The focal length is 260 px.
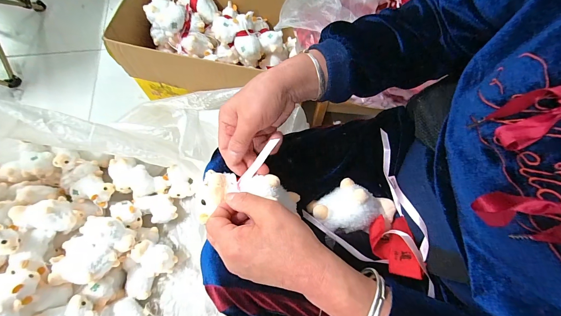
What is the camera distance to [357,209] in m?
0.340

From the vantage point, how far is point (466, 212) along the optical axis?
0.272 metres

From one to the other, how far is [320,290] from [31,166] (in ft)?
2.730

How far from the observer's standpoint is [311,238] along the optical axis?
24.3 centimetres

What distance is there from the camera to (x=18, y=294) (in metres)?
0.516

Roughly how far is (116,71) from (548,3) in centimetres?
115.9

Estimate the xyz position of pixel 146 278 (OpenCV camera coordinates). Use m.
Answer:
(-0.345, 0.311, 0.678)

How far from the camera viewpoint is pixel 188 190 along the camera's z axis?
778 mm

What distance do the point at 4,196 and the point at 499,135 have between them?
101.7 centimetres

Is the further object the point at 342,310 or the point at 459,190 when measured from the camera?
the point at 459,190

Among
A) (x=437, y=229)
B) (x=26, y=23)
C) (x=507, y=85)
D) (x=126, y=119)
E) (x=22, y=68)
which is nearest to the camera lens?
(x=507, y=85)

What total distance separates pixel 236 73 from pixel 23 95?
784mm

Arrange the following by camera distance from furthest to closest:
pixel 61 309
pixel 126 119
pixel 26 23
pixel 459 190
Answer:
pixel 26 23 → pixel 126 119 → pixel 61 309 → pixel 459 190

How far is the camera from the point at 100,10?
43.87 inches

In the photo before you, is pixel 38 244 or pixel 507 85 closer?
pixel 507 85

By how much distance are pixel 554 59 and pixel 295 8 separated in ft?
1.675

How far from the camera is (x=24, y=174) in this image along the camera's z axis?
2.387 feet

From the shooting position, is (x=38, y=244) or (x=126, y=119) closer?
(x=38, y=244)

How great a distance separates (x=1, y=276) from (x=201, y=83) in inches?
23.40

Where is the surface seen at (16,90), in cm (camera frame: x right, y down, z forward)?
(-91.9, -23.6, 91.6)

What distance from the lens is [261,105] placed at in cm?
29.0

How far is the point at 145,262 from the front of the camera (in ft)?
2.185

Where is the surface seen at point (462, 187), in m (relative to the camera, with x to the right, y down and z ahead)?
(0.187, 0.031, 0.272)
